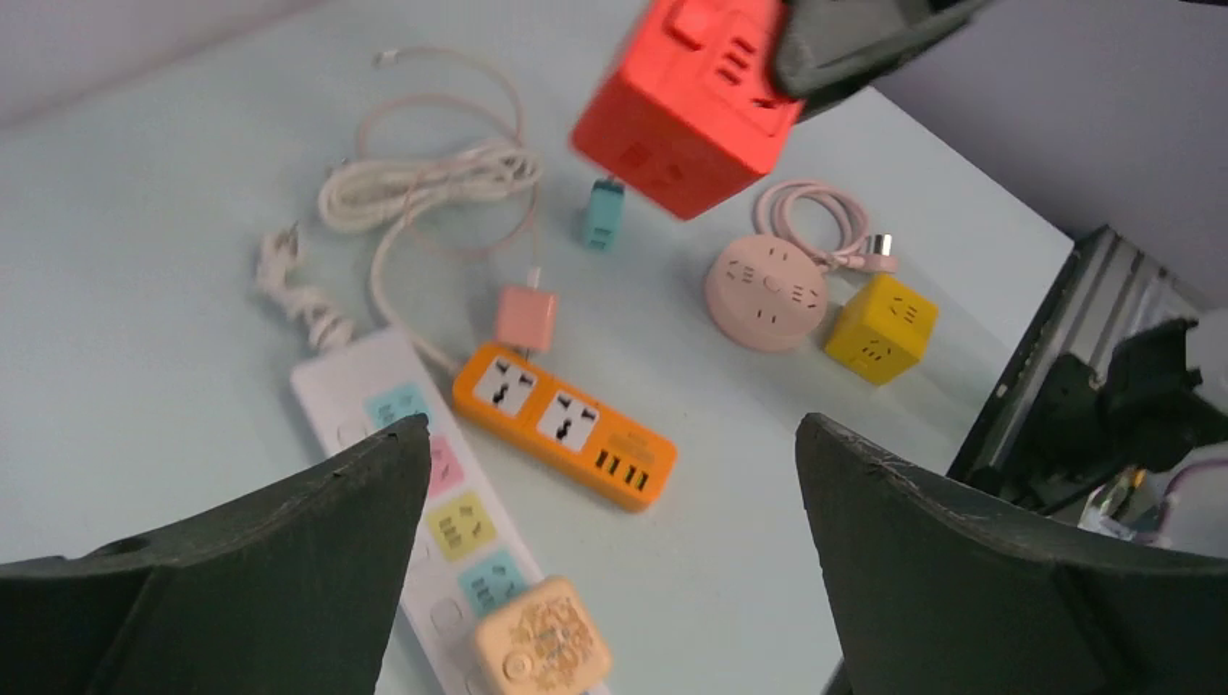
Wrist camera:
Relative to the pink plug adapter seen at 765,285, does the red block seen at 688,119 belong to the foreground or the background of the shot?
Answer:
the foreground
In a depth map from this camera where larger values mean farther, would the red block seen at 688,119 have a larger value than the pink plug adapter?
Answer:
no
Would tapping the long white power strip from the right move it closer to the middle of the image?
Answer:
no
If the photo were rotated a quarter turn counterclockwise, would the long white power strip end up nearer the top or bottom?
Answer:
bottom
